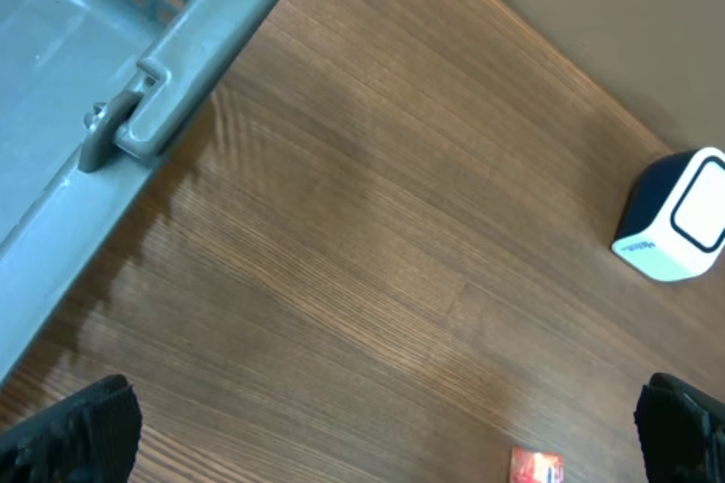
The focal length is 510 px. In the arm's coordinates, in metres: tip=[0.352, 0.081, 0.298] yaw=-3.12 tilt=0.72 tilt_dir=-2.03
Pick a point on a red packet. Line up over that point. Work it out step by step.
Red packet: at (536, 465)
Going straight down, the gripper lands at: (234, 333)
Gap right in the image ≈ 0.274 m
Gap up in the image ≈ -0.122 m
Image right, in the arm's axes = (cos(yaw), sin(yaw)) = (cos(-3.12), sin(-3.12)) = (-1.000, -0.022)
Image up, in the arm's axes = (-sin(yaw), cos(yaw)) = (0.022, -1.000)
Move = gap right × image right + gap up × image up = 0.274 × (-1.000, -0.022) + (-0.122) × (0.022, -1.000) = (-0.277, 0.116) m
Target = tip + move = (0.352, 0.081) + (-0.277, 0.116) = (0.075, 0.197) m
Distance to move = √((-0.277)² + 0.116²) = 0.300 m
Lined up already (within 0.02 m)? 0.300 ≥ 0.02, so no
